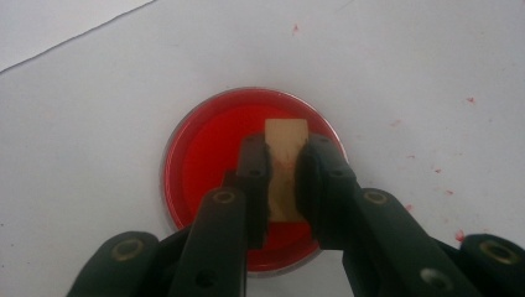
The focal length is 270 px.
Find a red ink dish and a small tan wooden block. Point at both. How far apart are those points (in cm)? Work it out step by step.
Red ink dish: at (228, 116), depth ≈ 11.8 cm
Small tan wooden block: at (285, 131), depth ≈ 9.6 cm
Gap across the image ≈ 2.4 cm
Depth gap = 11.8 - 9.6 = 2.2 cm
Straight-line distance = sqrt(gap across the image^2 + depth gap^2) = sqrt(2.4^2 + 2.2^2) = 3.3 cm
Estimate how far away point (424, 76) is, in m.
0.146
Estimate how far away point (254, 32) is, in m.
0.144
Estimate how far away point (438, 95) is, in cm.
14.3
